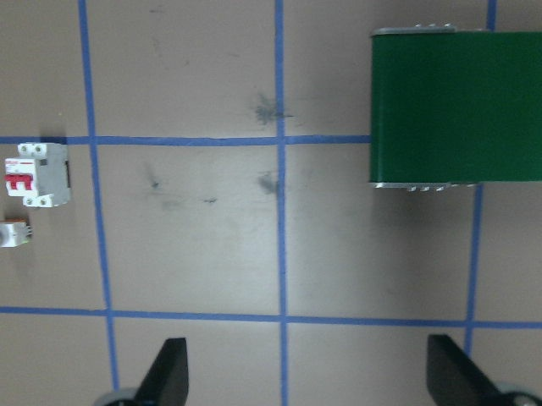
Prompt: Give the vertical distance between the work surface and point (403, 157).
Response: Its height is 7.3 centimeters.

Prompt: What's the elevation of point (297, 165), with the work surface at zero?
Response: It's 0.0 centimeters up.

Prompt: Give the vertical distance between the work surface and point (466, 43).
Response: It's 7.3 centimeters up.

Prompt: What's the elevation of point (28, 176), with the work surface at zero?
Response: It's 6.5 centimeters up.

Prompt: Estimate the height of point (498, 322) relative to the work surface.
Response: It's 0.0 centimeters up.

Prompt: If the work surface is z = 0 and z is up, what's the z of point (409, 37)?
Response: It's 7.2 centimeters up.

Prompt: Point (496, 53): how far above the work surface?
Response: Its height is 7.3 centimeters.

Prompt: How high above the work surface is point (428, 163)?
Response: It's 7.4 centimeters up.

